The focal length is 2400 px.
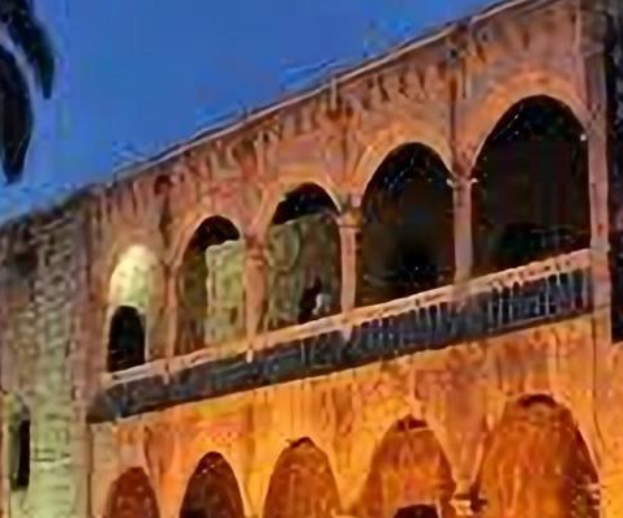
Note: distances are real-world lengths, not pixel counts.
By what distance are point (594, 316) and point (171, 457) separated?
12.3 meters

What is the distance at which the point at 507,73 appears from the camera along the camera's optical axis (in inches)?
1178

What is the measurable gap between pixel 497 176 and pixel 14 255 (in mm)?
14460

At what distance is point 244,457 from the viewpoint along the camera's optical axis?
36483mm

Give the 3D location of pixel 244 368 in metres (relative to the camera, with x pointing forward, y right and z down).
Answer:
(36.58, -1.02, 1.68)

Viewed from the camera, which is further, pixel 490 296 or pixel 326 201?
pixel 326 201

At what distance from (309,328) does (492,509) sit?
15.7 feet

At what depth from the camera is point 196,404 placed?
38053mm

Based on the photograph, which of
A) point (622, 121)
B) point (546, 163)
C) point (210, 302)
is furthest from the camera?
point (210, 302)

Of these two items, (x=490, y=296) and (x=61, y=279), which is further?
(x=61, y=279)

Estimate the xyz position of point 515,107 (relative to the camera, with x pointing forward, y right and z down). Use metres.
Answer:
(30.43, 2.58, -1.92)

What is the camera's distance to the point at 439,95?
103 ft

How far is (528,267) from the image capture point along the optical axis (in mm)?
29615

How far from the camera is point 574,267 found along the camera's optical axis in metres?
28.8

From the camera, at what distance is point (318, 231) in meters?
37.0

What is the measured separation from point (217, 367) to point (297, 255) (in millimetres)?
2172

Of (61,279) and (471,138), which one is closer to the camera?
(471,138)

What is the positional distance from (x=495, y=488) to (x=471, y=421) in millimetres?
1259

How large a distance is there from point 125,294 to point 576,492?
40.5 feet

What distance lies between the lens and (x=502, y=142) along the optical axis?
3288 cm

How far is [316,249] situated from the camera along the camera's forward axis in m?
37.1

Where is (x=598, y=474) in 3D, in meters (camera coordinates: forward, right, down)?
(28.12, 3.37, 2.53)

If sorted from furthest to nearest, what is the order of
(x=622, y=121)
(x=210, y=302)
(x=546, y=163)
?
(x=210, y=302) > (x=546, y=163) > (x=622, y=121)
